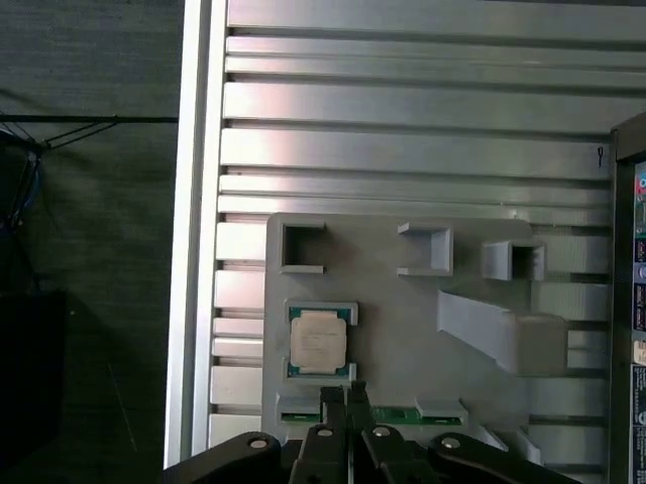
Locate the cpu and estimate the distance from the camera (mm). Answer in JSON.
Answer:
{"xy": [317, 340], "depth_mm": 310}

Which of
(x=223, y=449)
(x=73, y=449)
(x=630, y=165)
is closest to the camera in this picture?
(x=223, y=449)

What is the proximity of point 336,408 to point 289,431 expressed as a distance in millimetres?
210

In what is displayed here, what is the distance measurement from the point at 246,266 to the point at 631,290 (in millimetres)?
310

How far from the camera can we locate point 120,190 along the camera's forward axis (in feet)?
3.935

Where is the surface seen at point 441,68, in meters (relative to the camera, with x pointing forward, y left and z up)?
(0.339, -0.102, 0.152)

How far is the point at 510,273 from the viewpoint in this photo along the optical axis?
28.7cm

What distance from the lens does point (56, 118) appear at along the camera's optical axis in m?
0.989

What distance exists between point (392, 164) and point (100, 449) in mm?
1280

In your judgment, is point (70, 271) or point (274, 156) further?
point (70, 271)

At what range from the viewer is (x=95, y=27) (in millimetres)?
1223

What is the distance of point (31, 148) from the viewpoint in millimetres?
1070

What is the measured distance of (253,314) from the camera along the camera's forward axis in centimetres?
33.4

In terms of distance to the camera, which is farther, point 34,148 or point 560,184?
point 34,148

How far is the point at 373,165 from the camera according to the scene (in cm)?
33.6

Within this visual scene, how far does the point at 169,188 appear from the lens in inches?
47.12

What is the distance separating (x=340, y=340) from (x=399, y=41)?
254mm

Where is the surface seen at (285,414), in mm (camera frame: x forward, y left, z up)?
(301, 27, -127)
